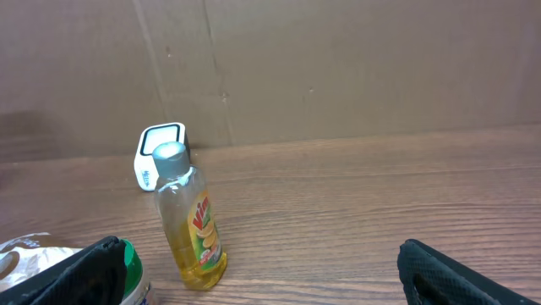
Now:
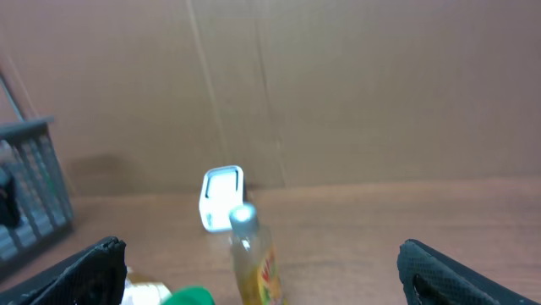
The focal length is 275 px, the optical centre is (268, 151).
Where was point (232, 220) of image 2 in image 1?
[155, 158]
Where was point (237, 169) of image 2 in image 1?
[178, 125]
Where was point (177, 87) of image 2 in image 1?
[104, 29]
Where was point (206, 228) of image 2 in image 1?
[142, 187]
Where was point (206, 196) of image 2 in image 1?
[142, 154]
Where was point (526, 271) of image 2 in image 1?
[455, 209]
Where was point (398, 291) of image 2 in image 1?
[341, 235]
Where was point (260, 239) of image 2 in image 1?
[192, 180]
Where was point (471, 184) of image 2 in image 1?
[412, 138]
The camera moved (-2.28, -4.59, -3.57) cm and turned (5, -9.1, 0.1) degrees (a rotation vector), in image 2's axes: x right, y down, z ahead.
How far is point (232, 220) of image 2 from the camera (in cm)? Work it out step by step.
In image 1: (155, 158)
Lens distortion: small
Corrected for the turn = (155, 158) rotated by (-5, 9.1, -0.1) degrees = (203, 181)
Shift in y = 181 - 220 = -39 px
Pixels from centre = 181 - 151 = 30 px
Depth = (focal length × move down - pixels from centre × move ahead) / shift = (275 × (-4.59) - 30 × (-3.57)) / (-39) = (-1262.25 - (-107.1)) / (-39) = -1155.15 / (-39) = 29.6 cm
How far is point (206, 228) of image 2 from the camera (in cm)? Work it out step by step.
In image 1: (142, 187)
Lens distortion: small
Corrected for the turn = (142, 187) rotated by (-5, 9.1, -0.1) degrees = (190, 209)
Shift in y = 209 - 228 = -19 px
Pixels from centre = 209 - 151 = 58 px
Depth = (focal length × move down - pixels from centre × move ahead) / shift = (275 × (-4.59) - 58 × (-3.57)) / (-19) = (-1262.25 - (-207.06)) / (-19) = -1055.19 / (-19) = 55.5 cm
